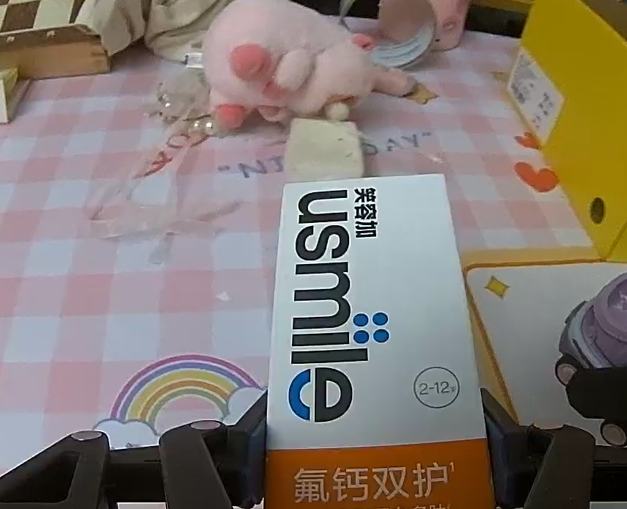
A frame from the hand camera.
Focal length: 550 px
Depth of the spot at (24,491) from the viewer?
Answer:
76 mm.
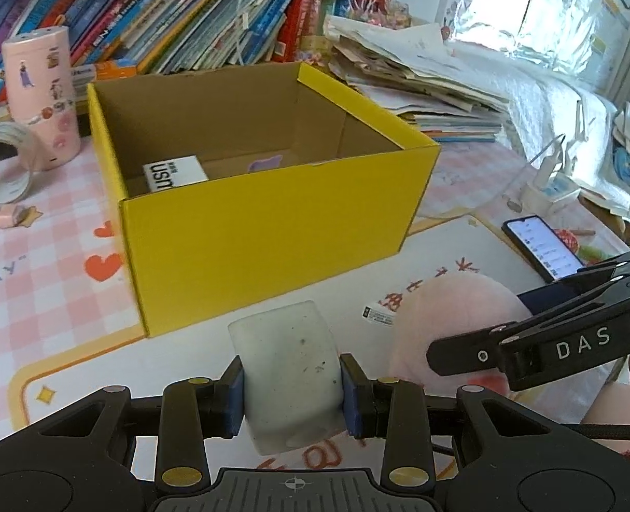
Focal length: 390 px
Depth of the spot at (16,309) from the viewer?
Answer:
237 mm.
